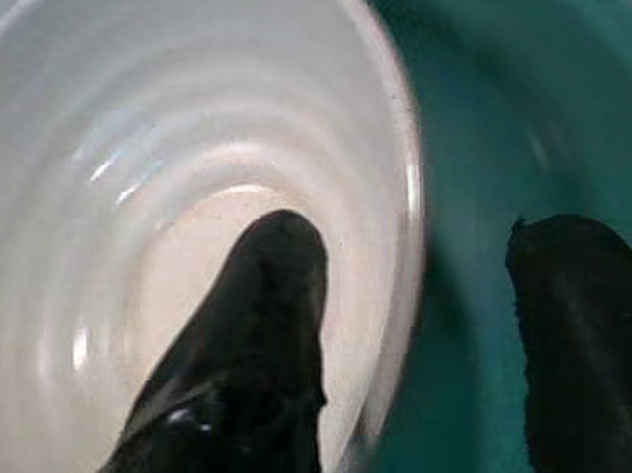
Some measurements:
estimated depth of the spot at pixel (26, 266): 7.0 inches
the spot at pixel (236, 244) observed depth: 3.7 inches
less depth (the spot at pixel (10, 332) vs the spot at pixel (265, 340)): The spot at pixel (265, 340)
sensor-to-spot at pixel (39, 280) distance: 7.0 inches
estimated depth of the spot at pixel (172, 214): 7.0 inches
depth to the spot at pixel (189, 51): 6.3 inches
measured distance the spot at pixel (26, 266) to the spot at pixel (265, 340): 4.9 inches
